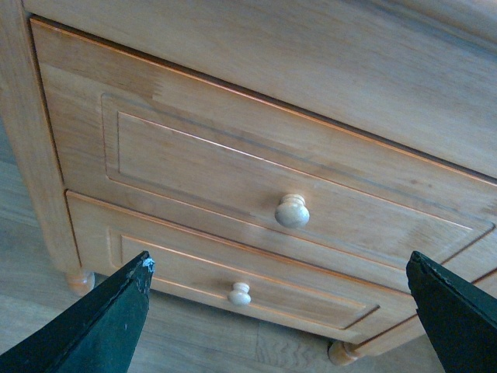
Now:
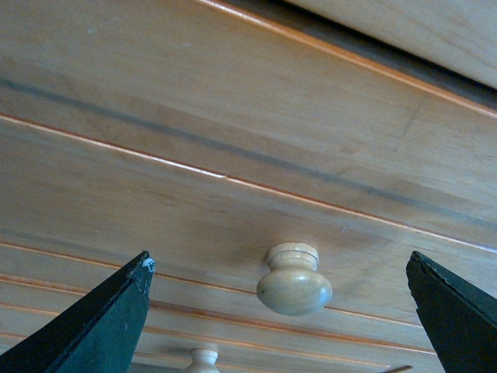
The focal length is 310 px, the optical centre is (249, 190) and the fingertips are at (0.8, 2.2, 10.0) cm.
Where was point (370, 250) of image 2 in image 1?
[329, 199]
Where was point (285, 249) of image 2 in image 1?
[289, 196]
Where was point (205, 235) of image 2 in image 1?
[252, 188]
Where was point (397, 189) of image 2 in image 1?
[333, 166]
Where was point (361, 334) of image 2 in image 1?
[336, 268]
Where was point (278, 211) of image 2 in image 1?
[285, 176]
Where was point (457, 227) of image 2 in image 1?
[366, 186]
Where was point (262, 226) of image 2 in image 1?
[278, 184]
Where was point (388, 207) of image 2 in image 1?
[332, 175]
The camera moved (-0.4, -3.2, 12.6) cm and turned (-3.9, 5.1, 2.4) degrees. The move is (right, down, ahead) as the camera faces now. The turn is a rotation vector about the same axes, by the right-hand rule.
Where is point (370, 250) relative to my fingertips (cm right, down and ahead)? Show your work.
In image 1: (329, 199)
Lens distortion: small
Corrected for the turn = (329, 199) rotated by (3.9, -5.1, -2.4) degrees = (300, 175)
Parallax in y = 175 − 250 = -75 px
Pixels from centre = 175 − 190 = -15 px
Depth = (focal length × move down − pixels from centre × move ahead) ÷ parallax = (310 × (-3.2) − (-15) × 12.6) ÷ (-75) = (-992 − (-189)) ÷ (-75) = -803 ÷ (-75) = 10.7 cm
Right of the camera = (x − centre x) × depth ÷ focal length = (370 − 249) × 10.7 ÷ 310 = 4.2 cm
Down from the camera = (y − centre y) × depth ÷ focal length = (250 − 190) × 10.7 ÷ 310 = 2.1 cm
From the fingertips = (right, down, depth) − fingertips = (4.2, 2.1, 10.7) − (0.8, 2.2, 10.0) = (3.4, -0.1, 0.7) cm
Between the fingers? maybe
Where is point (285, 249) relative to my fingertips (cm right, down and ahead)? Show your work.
In image 1: (289, 196)
Lens distortion: small
Corrected for the turn = (289, 196) rotated by (3.9, -5.1, -2.4) degrees = (261, 174)
Parallax in y = 174 − 249 = -75 px
Pixels from centre = 174 − 190 = -16 px
Depth = (focal length × move down − pixels from centre × move ahead) ÷ parallax = (310 × (-3.2) − (-16) × 12.6) ÷ (-75) = (-992 − (-201.6)) ÷ (-75) = -790.4 ÷ (-75) = 10.5 cm
Right of the camera = (x − centre x) × depth ÷ focal length = (285 − 249) × 10.5 ÷ 310 = 1.2 cm
Down from the camera = (y − centre y) × depth ÷ focal length = (249 − 190) × 10.5 ÷ 310 = 2.0 cm
From the fingertips = (right, down, depth) − fingertips = (1.2, 2.0, 10.5) − (0.8, 2.2, 10.0) = (0.4, -0.2, 0.5) cm
Between the fingers? maybe
